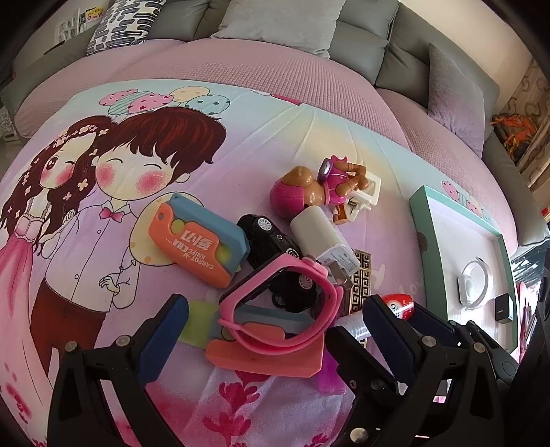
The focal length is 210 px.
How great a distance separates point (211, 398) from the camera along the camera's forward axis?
100mm

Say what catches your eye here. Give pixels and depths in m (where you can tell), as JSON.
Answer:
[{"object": "pink watch", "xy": [275, 309]}, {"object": "black toy car", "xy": [271, 237], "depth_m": 0.131}]

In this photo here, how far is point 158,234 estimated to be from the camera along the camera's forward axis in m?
0.127

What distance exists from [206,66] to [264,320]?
0.460 meters

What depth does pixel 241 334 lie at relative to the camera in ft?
0.323

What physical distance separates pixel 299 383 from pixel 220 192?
15.7 cm

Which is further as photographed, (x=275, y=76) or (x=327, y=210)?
(x=275, y=76)

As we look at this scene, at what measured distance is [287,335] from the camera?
0.116 m

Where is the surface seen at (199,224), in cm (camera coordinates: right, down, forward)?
(-4.7, -0.8, 12.9)

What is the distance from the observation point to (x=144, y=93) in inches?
8.54

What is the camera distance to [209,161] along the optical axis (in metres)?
0.177

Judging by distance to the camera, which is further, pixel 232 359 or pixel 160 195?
pixel 160 195

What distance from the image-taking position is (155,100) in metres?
0.209

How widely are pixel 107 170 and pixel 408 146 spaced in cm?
56.2

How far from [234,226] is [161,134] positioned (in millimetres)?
146

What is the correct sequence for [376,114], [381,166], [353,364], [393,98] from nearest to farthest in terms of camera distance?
[353,364]
[381,166]
[376,114]
[393,98]

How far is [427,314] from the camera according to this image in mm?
124

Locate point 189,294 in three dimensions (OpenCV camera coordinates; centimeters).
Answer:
(-5.7, 3.9, 13.0)
